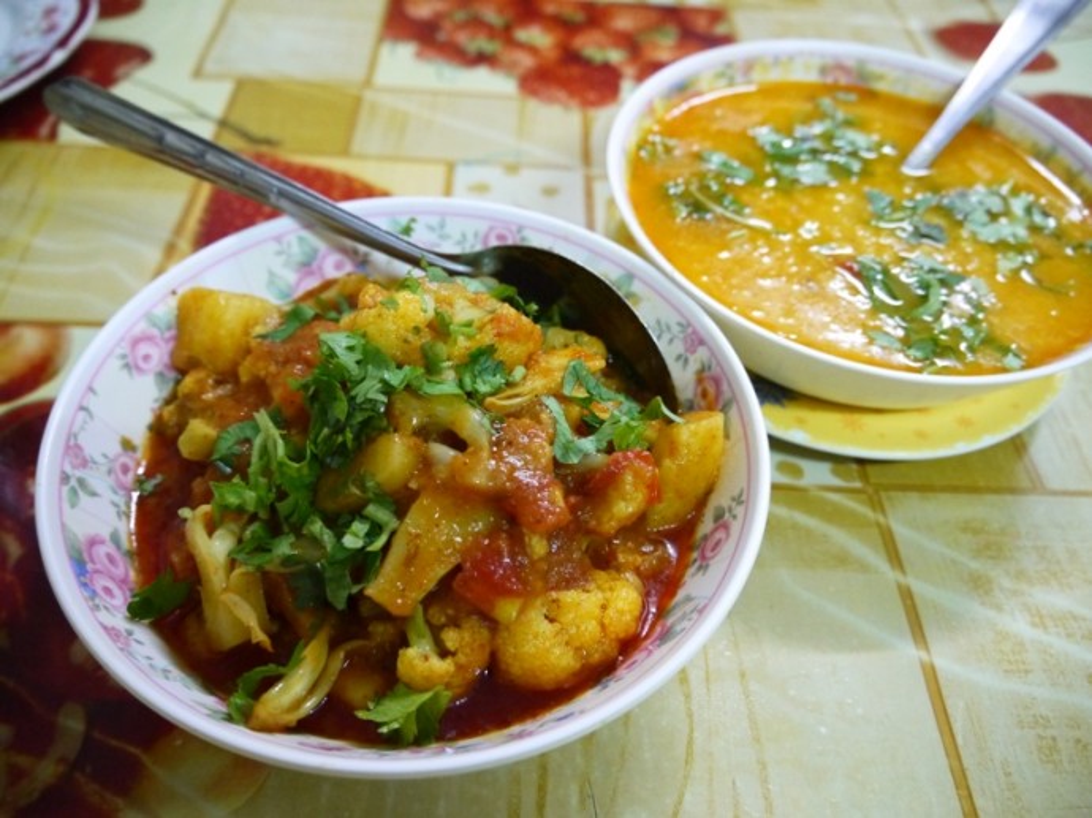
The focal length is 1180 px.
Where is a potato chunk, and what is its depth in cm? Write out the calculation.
Location: (686, 465)
Edges: (662, 527), (708, 412)
Size in pixels = √((708 - 662)² + (527 - 412)²) = 124 px
Actual size ≈ 2.9 cm
Depth = focal length × actual size / size in pixels = 1180 × 2.9 / 124 = 27.6 cm
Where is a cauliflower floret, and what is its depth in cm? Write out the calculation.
Location: (442, 323)
Edges: (348, 314), (542, 336)
Size in pixels = √((542 - 348)² + (336 - 314)²) = 195 px
Actual size ≈ 4.6 cm
Depth = focal length × actual size / size in pixels = 1180 × 4.6 / 195 = 27.8 cm
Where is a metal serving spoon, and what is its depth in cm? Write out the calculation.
Location: (320, 211)
Edges: (45, 92), (662, 353)
Size in pixels = √((662 - 45)² + (353 - 92)²) = 670 px
Actual size ≈ 17.9 cm
Depth = focal length × actual size / size in pixels = 1180 × 17.9 / 670 = 31.5 cm
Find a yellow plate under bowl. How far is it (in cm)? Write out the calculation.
Location: (904, 423)
Edges: (768, 426), (1056, 397)
Size in pixels = √((1056 - 768)² + (426 - 397)²) = 289 px
Actual size ≈ 8.2 cm
Depth = focal length × actual size / size in pixels = 1180 × 8.2 / 289 = 33.5 cm
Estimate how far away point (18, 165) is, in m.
0.41
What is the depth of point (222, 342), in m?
0.30
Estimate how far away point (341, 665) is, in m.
0.26
